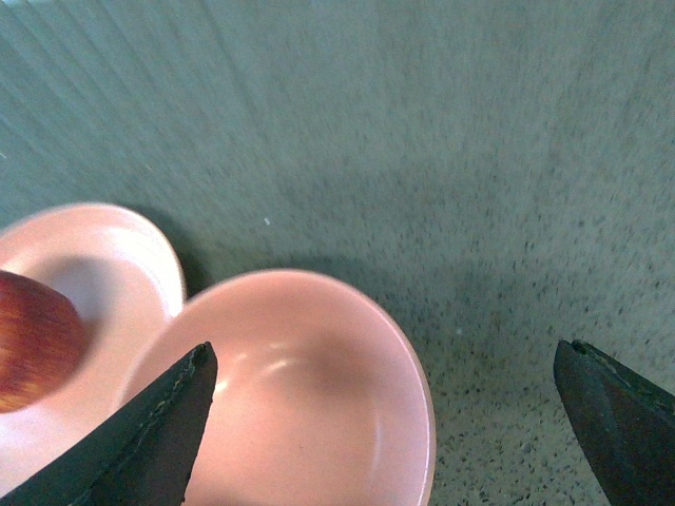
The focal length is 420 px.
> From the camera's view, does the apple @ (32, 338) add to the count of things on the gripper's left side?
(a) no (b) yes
b
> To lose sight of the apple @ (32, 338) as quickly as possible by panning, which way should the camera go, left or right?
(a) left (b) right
b
